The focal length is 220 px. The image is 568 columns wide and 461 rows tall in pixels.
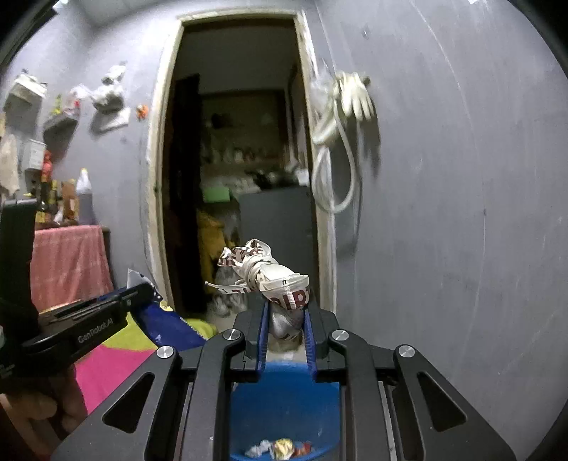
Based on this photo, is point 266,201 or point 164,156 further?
point 266,201

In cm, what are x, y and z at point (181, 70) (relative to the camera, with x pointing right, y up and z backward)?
(-87.5, 145.2, -134.2)

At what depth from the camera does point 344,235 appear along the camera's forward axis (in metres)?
0.880

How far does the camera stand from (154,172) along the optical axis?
0.766m

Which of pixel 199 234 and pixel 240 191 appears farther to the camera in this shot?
pixel 240 191

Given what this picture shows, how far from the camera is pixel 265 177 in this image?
1.410 meters

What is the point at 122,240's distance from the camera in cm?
75.1

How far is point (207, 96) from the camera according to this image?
6.268 feet

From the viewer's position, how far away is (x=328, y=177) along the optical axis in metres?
0.853

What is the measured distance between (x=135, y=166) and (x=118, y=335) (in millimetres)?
713

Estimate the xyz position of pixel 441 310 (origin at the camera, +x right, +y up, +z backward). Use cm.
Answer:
(38.4, -17.9, -39.9)

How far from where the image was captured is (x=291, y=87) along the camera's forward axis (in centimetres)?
177.2

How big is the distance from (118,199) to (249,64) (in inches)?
63.87

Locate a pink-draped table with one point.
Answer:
(67, 262)

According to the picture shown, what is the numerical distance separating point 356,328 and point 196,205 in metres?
1.486

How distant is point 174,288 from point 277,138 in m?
1.741

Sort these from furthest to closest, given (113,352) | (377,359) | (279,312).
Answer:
(113,352) → (279,312) → (377,359)

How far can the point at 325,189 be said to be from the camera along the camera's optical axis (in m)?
0.860
